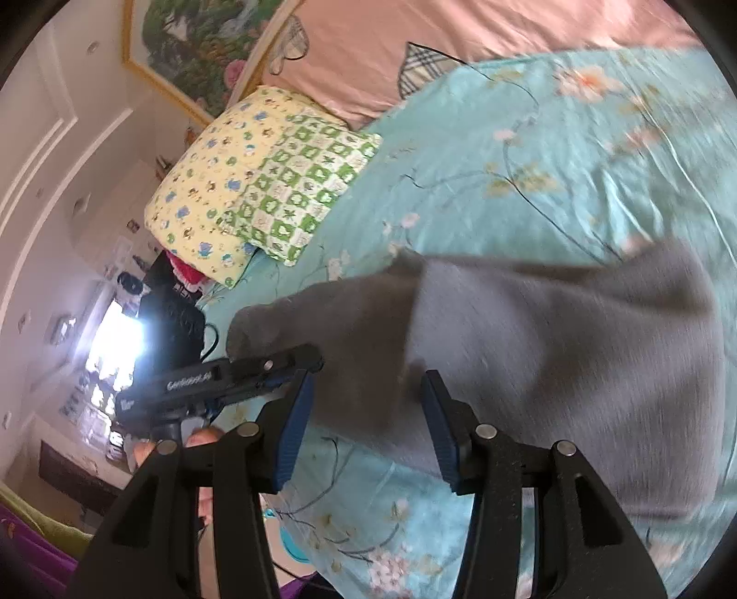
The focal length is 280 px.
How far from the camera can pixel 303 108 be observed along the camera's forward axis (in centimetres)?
54.8

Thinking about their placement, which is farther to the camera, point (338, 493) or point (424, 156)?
point (424, 156)

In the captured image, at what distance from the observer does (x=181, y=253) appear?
0.52 meters

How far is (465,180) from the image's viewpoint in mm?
281

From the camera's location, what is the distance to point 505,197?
8.95 inches

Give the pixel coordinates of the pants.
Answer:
(552, 341)

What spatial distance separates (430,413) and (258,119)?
2.350 feet

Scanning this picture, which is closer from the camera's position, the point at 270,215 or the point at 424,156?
the point at 424,156

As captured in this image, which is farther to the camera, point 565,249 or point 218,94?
point 218,94

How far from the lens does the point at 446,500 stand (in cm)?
12.8

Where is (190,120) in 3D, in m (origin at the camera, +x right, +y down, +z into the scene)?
(-0.995, -1.033, 1.101)

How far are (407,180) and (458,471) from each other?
1.244ft

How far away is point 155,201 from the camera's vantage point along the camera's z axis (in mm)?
529

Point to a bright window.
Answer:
(115, 341)

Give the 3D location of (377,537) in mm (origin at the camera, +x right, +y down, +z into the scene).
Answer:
(6, 154, 139)

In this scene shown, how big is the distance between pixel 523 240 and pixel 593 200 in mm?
73

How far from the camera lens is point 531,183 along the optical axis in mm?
211

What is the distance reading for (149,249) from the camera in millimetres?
2113

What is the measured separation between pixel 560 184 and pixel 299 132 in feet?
1.75
